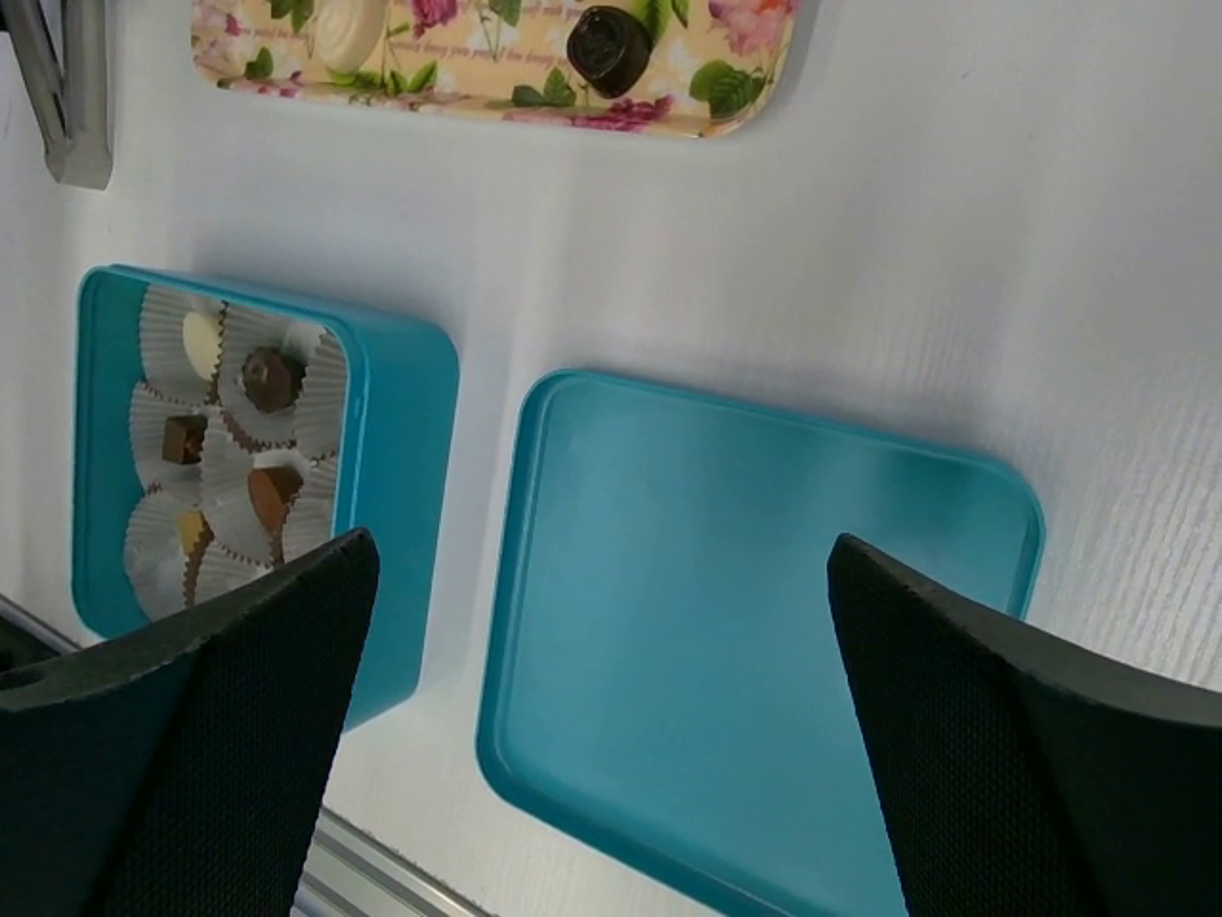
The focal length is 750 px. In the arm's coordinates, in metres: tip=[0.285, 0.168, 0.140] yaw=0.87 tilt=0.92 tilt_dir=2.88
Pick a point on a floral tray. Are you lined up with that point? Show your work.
Floral tray: pixel (478, 58)
Where the gripper would land, going straight down: (779, 489)
Error right in the image ≈ -0.121 m
Error up in the image ≈ 0.165 m
Image right, in the arm's axes = (cos(yaw), sin(yaw)) = (cos(0.87), sin(0.87)) = (0.645, 0.764)
Image up, in the arm's axes = (-sin(yaw), cos(yaw)) = (-0.764, 0.645)
Move = error right × image right + error up × image up = -0.121 × (0.645, 0.764) + 0.165 × (-0.764, 0.645) = (-0.204, 0.014) m
New position = tip + move = (0.285, 0.168) + (-0.204, 0.014) = (0.081, 0.182) m
Length of the move = √((-0.204)² + 0.014²) = 0.204 m
Lined up (within 0.02 m)? 0.204 ≥ 0.02, so no
